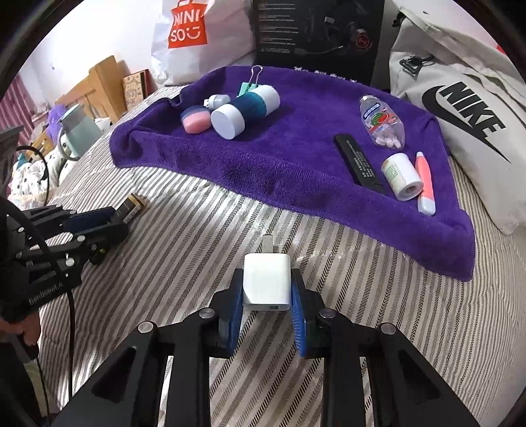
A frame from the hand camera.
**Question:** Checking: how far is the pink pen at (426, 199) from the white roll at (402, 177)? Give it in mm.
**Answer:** 32 mm

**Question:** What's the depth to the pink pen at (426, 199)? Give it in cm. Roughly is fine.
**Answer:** 13 cm

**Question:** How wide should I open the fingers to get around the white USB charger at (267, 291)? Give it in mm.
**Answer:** 24 mm

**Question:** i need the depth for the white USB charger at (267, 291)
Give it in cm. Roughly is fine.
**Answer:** 10 cm

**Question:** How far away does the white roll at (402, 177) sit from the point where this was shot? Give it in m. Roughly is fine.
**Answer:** 0.13 m

